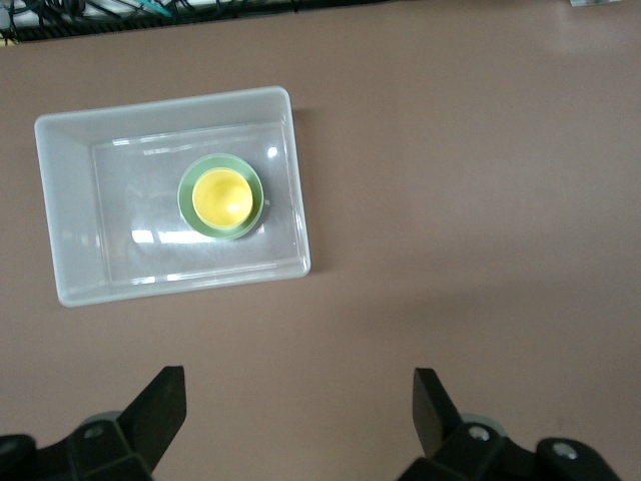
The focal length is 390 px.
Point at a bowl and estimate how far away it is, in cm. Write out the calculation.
Pixel: (255, 214)
Opposite edges: (177, 196), (262, 196)
Apparent size = 262 − 177 = 85 px
Real size ≈ 12.2 cm
Distance = focal length × real size ÷ apparent size = 390 × 12.2 ÷ 85 = 56.0 cm
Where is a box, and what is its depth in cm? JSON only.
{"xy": [70, 220], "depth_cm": 52.2}
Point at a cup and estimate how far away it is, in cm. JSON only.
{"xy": [220, 195], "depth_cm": 55.2}
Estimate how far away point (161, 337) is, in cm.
58.1
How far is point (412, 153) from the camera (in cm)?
59.1
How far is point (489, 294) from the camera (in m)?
0.60
